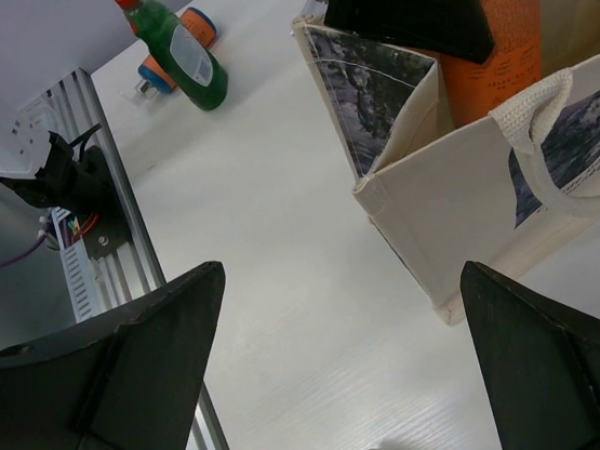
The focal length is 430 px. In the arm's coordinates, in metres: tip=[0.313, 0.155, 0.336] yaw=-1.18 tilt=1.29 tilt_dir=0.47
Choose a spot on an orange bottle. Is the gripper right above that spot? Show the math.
Orange bottle: at (500, 28)
Going straight down, the gripper lands at: (426, 354)
Offset right in the picture ≈ 0.074 m
Offset up in the picture ≈ 0.132 m
Picture right, in the arm's axes = (cos(yaw), sin(yaw)) = (cos(-1.18), sin(-1.18)) = (0.381, -0.925)
Picture up, in the arm's axes = (-sin(yaw), cos(yaw)) = (0.925, 0.381)
Move = offset right × picture right + offset up × picture up = 0.074 × (0.381, -0.925) + 0.132 × (0.925, 0.381) = (0.150, -0.018) m
New position = tip + move = (0.313, 0.155) + (0.150, -0.018) = (0.463, 0.137) m
Length of the move = √(0.150² + (-0.018)²) = 0.151 m
Lined up (within 0.02 m)? 0.151 ≥ 0.02, so no
